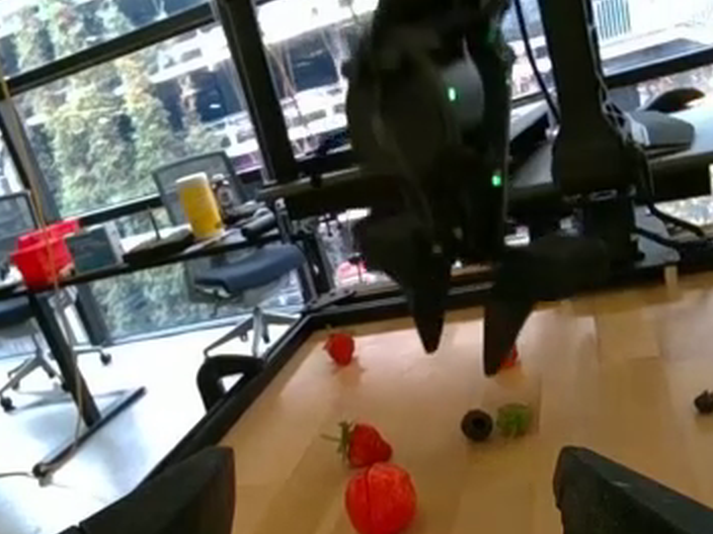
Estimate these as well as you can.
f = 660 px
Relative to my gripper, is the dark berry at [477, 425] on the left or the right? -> right
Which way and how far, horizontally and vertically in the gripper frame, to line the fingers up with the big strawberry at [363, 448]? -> 0.6 cm to the right, 17.3 cm down
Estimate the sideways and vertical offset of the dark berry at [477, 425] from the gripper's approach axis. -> 9.3 cm to the right, 16.0 cm down
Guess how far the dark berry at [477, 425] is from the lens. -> 50.2 cm
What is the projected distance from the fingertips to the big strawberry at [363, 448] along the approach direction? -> 34.9 cm
